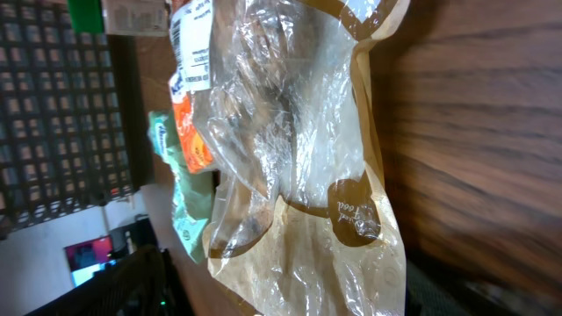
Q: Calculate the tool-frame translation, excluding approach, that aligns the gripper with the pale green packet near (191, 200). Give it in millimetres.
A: Move the gripper 78 millimetres left and 69 millimetres down.
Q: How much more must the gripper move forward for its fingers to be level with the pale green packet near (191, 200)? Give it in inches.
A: 5.5 inches along the approach axis.
